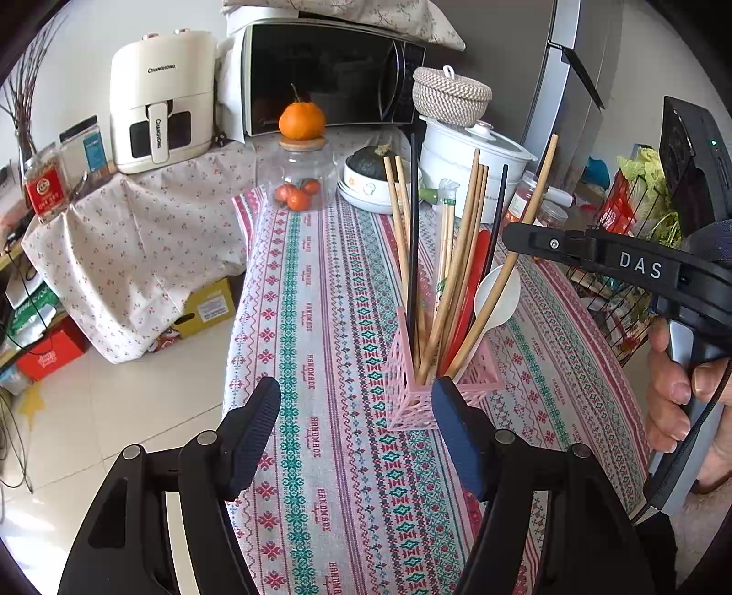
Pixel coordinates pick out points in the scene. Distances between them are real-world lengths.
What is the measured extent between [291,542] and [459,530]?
0.493ft

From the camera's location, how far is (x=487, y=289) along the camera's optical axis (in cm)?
21.2

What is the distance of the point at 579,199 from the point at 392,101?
250.5 cm

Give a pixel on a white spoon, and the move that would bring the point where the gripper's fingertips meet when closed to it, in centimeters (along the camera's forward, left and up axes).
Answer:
[506, 300], offset (7.1, -11.9, 4.1)

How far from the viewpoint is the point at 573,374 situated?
314 mm

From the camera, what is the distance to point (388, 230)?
47.9cm

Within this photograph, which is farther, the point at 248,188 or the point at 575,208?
the point at 575,208

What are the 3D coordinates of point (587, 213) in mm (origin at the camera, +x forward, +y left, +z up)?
(1907, -2205, 922)

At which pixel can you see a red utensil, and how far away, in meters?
(476, 274), 0.220 meters

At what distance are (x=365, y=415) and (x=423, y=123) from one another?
785 mm

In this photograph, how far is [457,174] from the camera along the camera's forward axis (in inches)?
18.25

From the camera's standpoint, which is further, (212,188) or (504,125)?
(504,125)

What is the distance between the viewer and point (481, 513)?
0.197 metres

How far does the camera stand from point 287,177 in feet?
1.451

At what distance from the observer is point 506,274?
0.532 feet

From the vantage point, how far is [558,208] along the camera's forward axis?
0.420 meters

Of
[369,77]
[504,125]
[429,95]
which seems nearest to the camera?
[429,95]

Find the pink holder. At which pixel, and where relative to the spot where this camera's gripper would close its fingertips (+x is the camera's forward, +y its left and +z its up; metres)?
(414, 403), offset (0.075, -0.044, -0.038)

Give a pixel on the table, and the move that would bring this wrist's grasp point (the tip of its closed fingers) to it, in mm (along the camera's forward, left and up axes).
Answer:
(348, 481), offset (88, 8, -119)

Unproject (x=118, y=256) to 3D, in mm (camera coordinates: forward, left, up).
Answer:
(429, 510, 113)

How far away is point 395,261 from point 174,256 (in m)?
0.499
